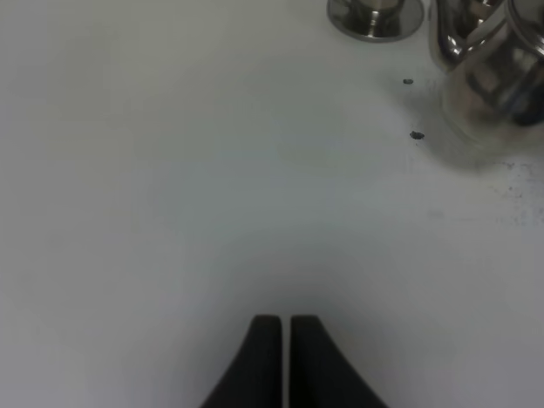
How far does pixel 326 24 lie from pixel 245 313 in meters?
0.29

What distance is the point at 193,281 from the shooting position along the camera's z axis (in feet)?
1.09

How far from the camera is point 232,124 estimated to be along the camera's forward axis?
409 mm

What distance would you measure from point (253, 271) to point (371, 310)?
7.8cm

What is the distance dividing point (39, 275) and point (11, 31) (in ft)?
0.81

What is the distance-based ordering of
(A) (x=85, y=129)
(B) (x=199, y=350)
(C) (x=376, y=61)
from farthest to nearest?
(C) (x=376, y=61)
(A) (x=85, y=129)
(B) (x=199, y=350)

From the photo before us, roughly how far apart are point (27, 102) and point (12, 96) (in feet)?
0.05

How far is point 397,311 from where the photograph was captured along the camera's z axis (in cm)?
32.6

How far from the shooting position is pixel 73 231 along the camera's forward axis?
353 millimetres

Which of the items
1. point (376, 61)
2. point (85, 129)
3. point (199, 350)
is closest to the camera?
point (199, 350)

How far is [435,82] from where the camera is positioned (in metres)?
0.44

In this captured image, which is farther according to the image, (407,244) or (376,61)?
(376,61)

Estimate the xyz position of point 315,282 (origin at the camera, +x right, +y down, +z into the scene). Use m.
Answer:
(0.027, 0.050, 0.335)

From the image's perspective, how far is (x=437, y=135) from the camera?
40.9 centimetres

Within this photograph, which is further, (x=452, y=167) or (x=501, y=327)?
(x=452, y=167)

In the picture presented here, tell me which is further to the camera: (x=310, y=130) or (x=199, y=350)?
(x=310, y=130)

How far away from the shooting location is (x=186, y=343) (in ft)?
1.02

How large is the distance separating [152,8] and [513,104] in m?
0.33

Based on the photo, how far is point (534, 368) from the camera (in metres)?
0.31

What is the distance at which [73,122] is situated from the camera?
1.332ft

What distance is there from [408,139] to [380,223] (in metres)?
0.08

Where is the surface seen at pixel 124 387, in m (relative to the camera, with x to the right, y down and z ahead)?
(-0.082, 0.102, 0.297)

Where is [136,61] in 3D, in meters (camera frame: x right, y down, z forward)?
(-0.113, -0.119, 0.445)
